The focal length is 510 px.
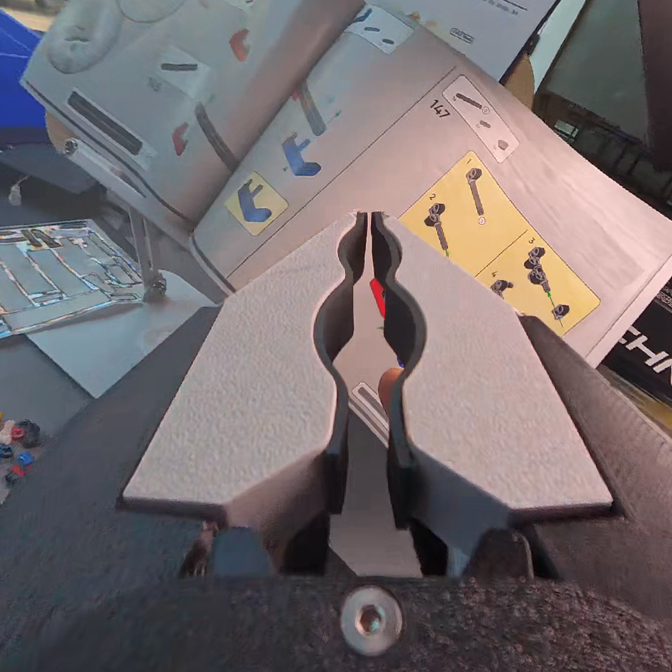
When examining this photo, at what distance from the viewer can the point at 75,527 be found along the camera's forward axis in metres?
0.068

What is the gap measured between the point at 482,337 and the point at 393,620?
4.8cm

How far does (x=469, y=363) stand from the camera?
8.5cm

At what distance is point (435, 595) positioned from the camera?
0.055 metres

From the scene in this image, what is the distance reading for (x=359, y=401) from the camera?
32.4cm

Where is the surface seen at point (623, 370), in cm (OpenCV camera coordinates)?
(17.9, 1.9, 30.8)

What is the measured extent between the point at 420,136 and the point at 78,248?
0.420m

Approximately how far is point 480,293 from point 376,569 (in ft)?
1.156

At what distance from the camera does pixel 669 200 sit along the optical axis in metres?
3.027

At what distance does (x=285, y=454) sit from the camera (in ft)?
0.241

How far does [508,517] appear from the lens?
0.066m

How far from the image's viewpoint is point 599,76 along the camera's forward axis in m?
2.981

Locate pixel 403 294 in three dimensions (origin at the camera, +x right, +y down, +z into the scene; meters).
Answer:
(0.014, -0.009, 0.100)

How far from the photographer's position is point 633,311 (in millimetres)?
296

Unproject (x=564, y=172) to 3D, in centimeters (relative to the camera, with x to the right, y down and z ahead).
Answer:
(14.2, -10.1, 29.3)
